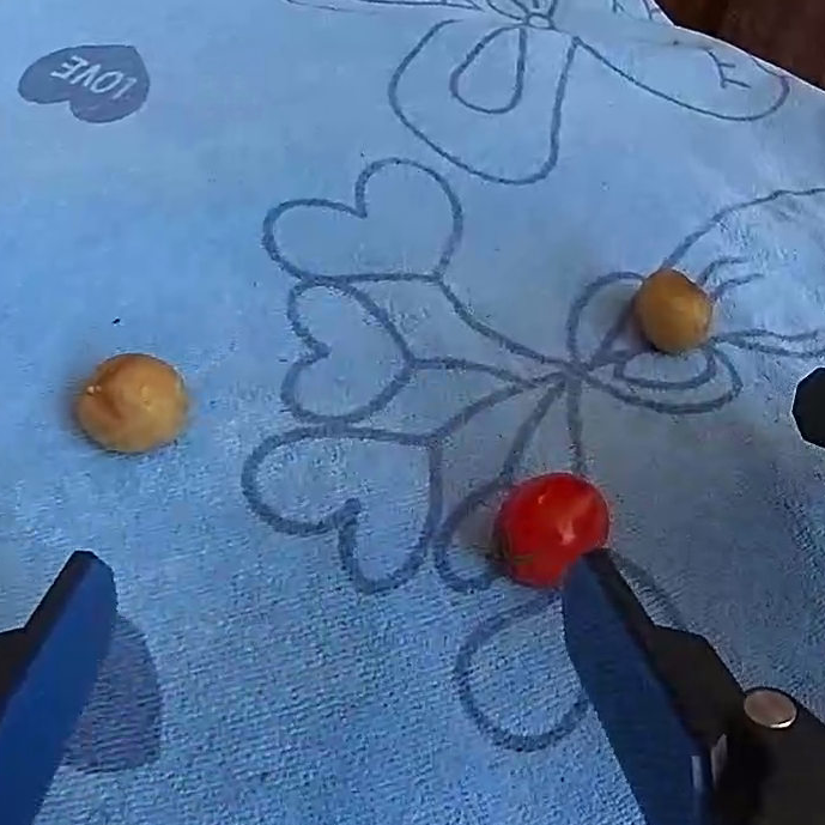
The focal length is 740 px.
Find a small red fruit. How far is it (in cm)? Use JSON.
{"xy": [552, 529], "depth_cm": 16.2}
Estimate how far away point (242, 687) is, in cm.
15.4
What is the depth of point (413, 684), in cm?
15.6
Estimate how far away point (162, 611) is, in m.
0.17
